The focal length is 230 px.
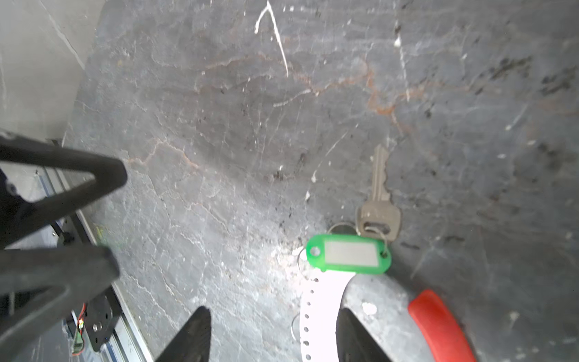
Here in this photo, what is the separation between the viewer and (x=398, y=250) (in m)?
0.141

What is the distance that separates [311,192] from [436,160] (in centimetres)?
7.6

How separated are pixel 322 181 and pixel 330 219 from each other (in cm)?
2.5

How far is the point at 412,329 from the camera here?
135mm

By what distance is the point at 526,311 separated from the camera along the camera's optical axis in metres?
0.116

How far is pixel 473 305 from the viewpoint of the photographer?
0.409 ft

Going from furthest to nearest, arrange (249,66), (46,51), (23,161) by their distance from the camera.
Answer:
(46,51) → (249,66) → (23,161)

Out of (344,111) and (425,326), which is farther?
(344,111)

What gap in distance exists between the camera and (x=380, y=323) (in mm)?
143

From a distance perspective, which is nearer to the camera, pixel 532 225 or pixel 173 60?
pixel 532 225

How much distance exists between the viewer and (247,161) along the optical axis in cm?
19.8

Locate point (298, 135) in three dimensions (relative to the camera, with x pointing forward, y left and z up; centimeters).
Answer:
(17.7, -0.6, 3.2)

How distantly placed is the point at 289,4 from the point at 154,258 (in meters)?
0.268

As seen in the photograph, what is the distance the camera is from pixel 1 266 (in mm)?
63

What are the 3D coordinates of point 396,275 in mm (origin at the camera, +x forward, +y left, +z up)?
(141, -62, -52)

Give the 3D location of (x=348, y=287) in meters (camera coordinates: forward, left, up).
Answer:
(0.153, -0.037, -0.064)

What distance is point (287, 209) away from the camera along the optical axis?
0.580 ft

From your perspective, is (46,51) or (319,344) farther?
(46,51)

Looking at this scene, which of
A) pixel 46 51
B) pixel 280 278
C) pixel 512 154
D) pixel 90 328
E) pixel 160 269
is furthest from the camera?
pixel 46 51

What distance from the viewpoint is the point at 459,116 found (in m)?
0.133

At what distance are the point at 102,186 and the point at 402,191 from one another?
0.171 metres

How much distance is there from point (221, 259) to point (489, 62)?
0.218 metres

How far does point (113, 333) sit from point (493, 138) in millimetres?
414
